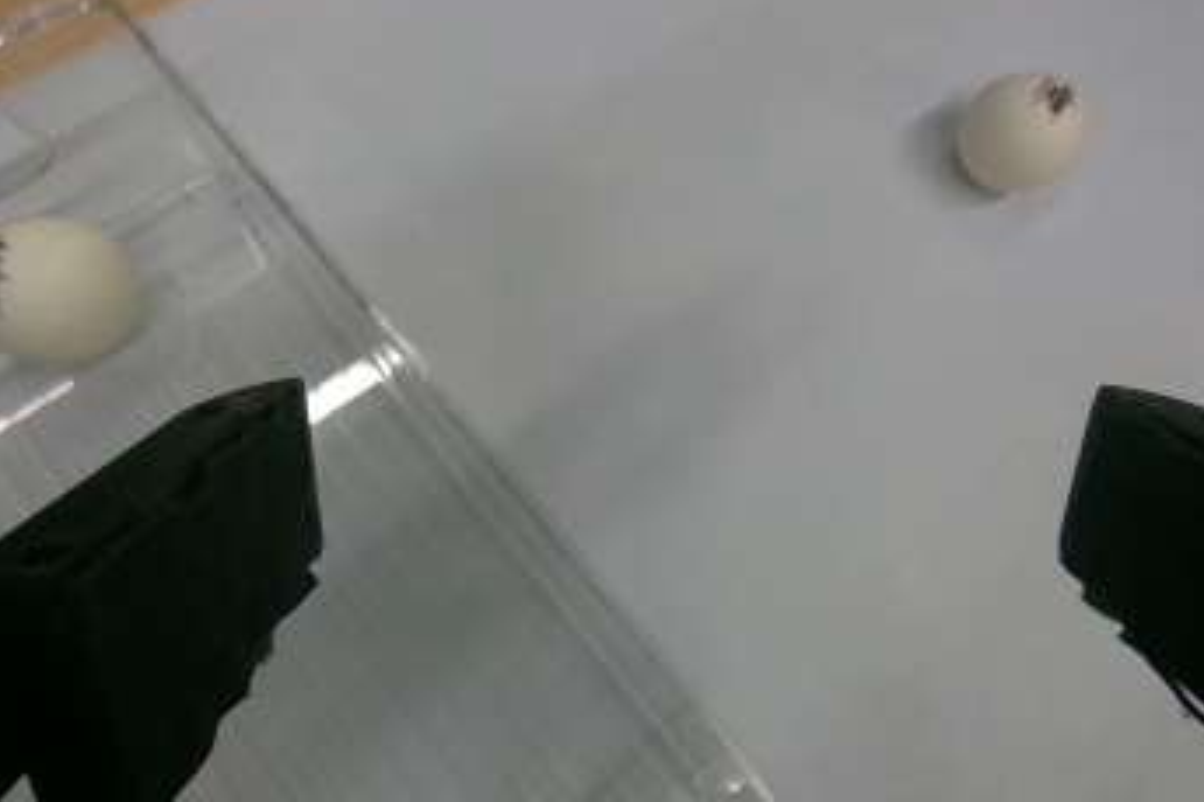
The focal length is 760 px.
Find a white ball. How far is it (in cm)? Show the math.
Position in the image: (50, 274)
Opposite edges: (50, 218), (50, 362)
Span in the image = 362 - 218 = 144 px
Actual span ≈ 3.8 cm
Distance from the camera = focal length × actual span / span in the image = 760 × 3.8 / 144 = 20.1 cm
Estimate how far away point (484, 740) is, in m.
0.21
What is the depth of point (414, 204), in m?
0.25
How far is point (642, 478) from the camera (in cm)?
23.3
